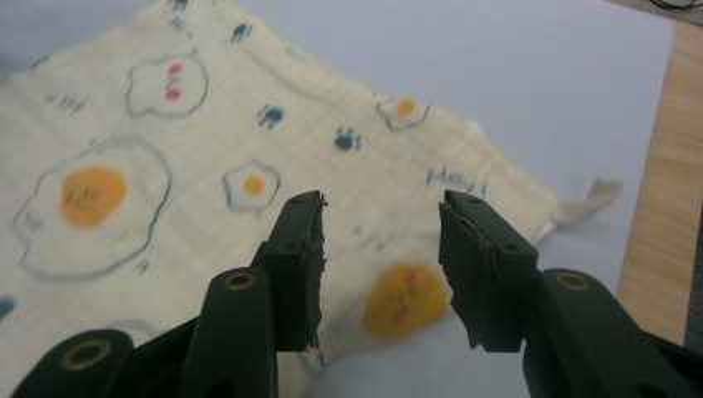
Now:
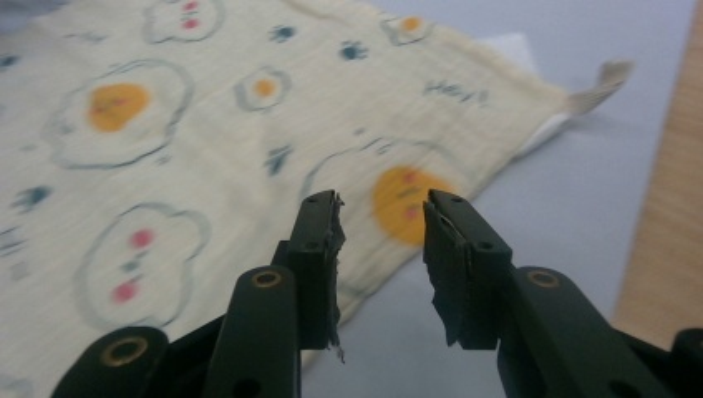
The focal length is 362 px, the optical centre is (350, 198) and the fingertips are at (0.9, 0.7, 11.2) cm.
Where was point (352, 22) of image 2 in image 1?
[345, 105]
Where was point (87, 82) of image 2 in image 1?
[61, 161]
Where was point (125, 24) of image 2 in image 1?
[105, 88]
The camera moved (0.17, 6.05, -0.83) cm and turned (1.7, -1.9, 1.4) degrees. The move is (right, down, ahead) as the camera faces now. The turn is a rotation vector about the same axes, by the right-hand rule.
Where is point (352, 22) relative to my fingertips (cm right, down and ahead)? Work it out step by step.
Match in image 1: (345, 105)
Lens distortion: small
Corrected for the turn = (345, 105) rotated by (-1.7, 1.9, -1.4) degrees = (355, 116)
Parallax in y = 116 - 22 = 94 px
Pixels from centre = 116 - 198 = -82 px
Depth = (focal length × move down - pixels from centre × move ahead) / parallax = (362 × 6.05 - (-82) × (-0.83)) / 94 = (2190.1 - 68.06) / 94 = 2122.04 / 94 = 22.6 cm
Right of the camera = (x - centre x) × depth / focal length = (352 - 350) × 22.6 / 362 = 0.1 cm
Down from the camera = (y - centre y) × depth / focal length = (22 - 198) × 22.6 / 362 = -11.0 cm
From the fingertips = (right, down, depth) - fingertips = (0.1, -11.0, 22.6) - (0.9, 0.7, 11.2) = (-0.8, -11.7, 11.4) cm
Between the fingers? no
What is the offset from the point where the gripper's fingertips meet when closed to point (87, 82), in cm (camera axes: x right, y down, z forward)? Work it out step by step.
Match in image 1: (61, 161)
Lens distortion: small
Corrected for the turn = (61, 161) rotated by (-1.7, 1.9, -1.4) degrees = (80, 179)
Parallax in y = 179 - 82 = 97 px
Pixels from centre = 179 - 198 = -19 px
Depth = (focal length × move down - pixels from centre × move ahead) / parallax = (362 × 6.05 - (-19) × (-0.83)) / 97 = (2190.1 - 15.77) / 97 = 2174.33 / 97 = 22.4 cm
Right of the camera ≈ -16.5 cm
Down from the camera ≈ -7.3 cm
From the fingertips = (right, down, depth) - fingertips = (-16.5, -7.3, 22.4) - (0.9, 0.7, 11.2) = (-17.4, -8.0, 11.2) cm
Between the fingers? no
